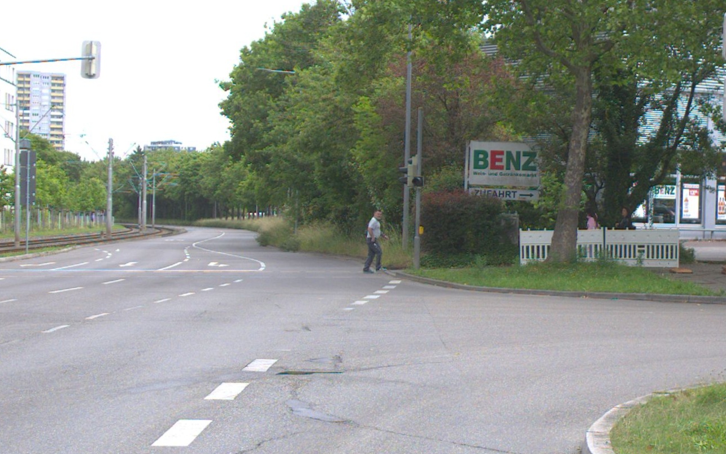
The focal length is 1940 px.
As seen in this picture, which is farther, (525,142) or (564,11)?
(525,142)

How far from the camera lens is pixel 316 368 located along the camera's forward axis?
62.8 ft

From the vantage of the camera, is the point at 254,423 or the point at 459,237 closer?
the point at 254,423

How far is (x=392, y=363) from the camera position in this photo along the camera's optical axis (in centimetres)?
1991

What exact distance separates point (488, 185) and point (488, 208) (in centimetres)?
229

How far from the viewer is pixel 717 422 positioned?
12.9 m

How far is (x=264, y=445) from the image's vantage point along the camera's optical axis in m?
12.9

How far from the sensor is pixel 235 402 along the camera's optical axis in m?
15.5

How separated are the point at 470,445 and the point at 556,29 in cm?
3287

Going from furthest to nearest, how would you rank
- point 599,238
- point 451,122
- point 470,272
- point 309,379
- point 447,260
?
point 451,122
point 447,260
point 599,238
point 470,272
point 309,379

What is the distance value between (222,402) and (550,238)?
113ft

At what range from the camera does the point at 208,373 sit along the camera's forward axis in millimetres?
18047

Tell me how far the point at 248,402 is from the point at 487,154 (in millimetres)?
40081

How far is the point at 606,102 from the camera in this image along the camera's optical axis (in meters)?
46.6

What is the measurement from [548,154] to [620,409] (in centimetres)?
3986

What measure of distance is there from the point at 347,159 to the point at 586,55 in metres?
24.0

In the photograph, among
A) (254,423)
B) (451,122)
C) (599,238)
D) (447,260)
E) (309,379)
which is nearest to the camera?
(254,423)

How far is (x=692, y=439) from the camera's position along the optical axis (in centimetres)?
1225

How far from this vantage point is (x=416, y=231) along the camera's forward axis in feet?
204

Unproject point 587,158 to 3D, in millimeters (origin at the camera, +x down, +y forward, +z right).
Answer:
(-1631, 46409, 5397)

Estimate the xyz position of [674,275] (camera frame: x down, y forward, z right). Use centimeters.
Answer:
(108, 4381, 708)

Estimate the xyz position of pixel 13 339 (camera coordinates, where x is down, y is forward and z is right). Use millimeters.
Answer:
(1331, 23105, -4155)

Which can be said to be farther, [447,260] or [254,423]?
[447,260]
